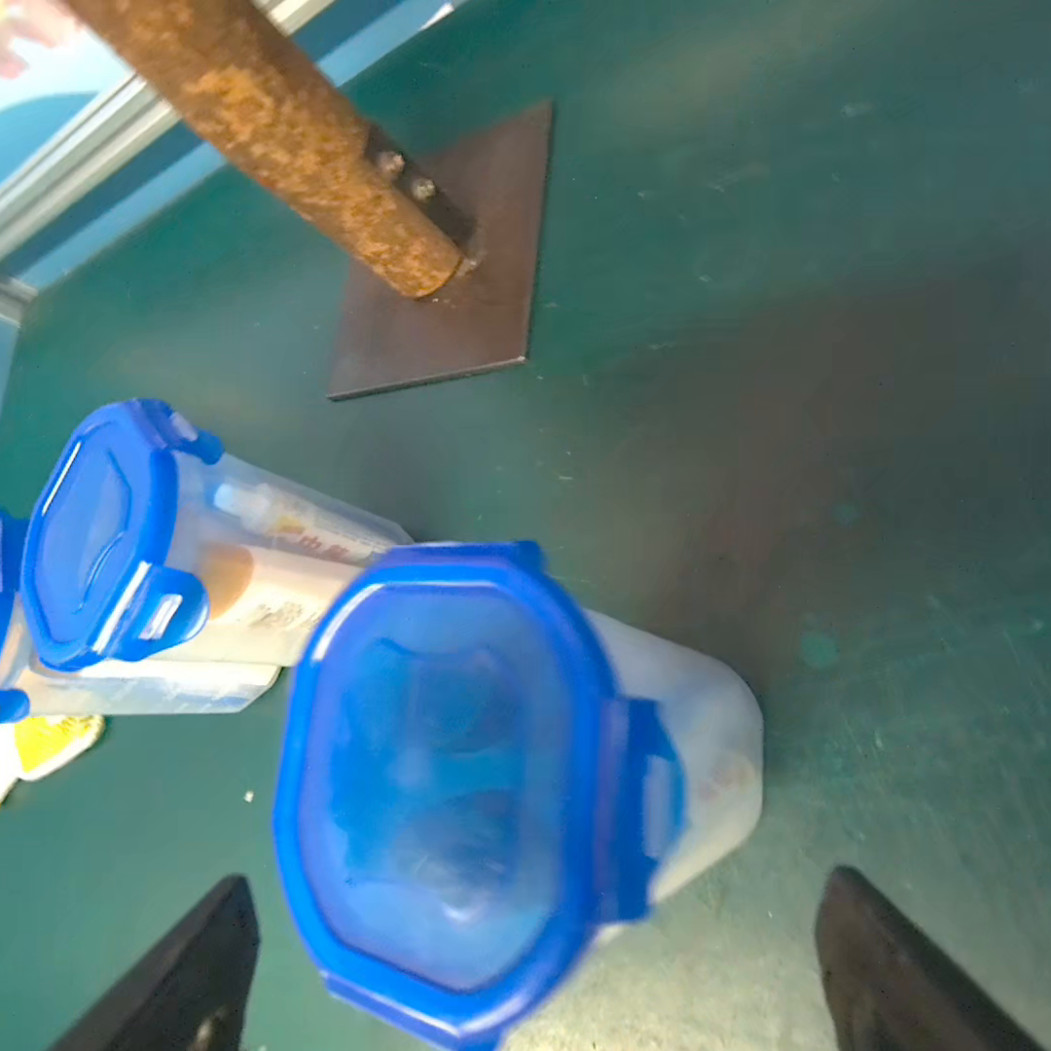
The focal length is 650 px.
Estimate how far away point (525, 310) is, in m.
0.33
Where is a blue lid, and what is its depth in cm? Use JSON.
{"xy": [465, 845], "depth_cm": 11.9}
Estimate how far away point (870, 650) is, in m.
0.22
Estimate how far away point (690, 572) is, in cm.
25.9
